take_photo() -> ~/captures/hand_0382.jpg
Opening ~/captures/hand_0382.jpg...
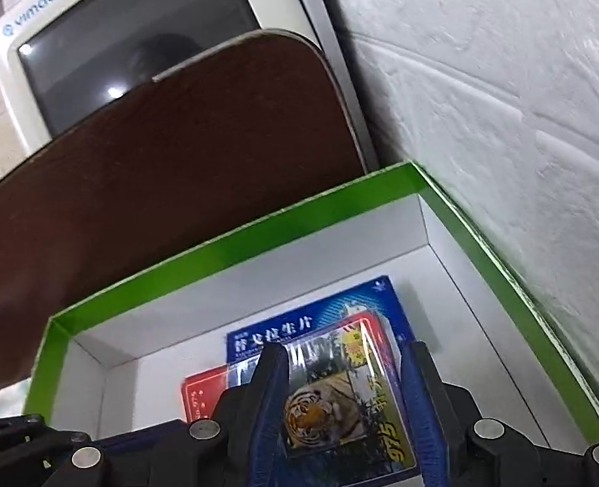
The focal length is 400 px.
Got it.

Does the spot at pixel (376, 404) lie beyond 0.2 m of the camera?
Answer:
Nope.
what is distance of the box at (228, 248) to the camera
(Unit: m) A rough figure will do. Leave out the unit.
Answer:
0.24
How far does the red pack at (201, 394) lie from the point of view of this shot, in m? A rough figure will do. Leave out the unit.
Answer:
0.14
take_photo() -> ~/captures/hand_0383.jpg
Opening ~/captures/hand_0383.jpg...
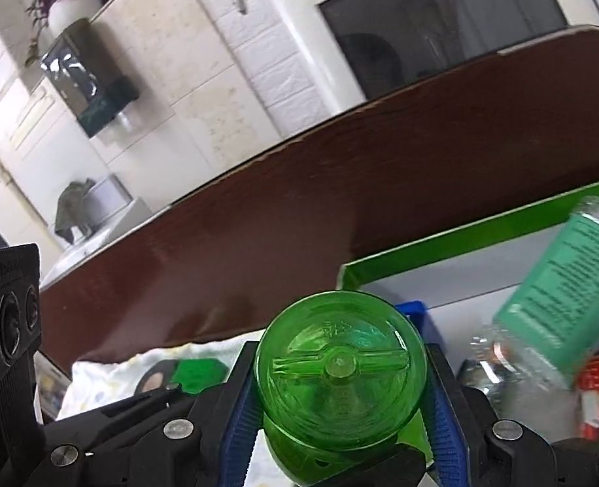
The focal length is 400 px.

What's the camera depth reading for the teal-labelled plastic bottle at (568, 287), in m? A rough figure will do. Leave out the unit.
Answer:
0.16
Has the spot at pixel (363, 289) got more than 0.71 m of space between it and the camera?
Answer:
Nope.
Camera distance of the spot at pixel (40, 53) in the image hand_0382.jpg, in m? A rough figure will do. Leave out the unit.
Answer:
0.21
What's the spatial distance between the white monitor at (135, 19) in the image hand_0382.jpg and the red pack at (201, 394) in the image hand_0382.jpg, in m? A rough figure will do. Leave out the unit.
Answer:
0.23
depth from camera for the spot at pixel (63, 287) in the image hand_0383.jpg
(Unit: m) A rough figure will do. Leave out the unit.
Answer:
0.45
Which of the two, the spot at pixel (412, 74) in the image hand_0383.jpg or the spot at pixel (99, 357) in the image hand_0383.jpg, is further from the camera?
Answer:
spot at pixel (99, 357) in the image hand_0383.jpg
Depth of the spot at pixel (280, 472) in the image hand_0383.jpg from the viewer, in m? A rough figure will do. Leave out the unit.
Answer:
0.27
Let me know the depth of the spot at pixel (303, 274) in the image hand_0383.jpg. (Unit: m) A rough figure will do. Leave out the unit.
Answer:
0.33
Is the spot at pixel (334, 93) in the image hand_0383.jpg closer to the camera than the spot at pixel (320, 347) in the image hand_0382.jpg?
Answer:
Nope.
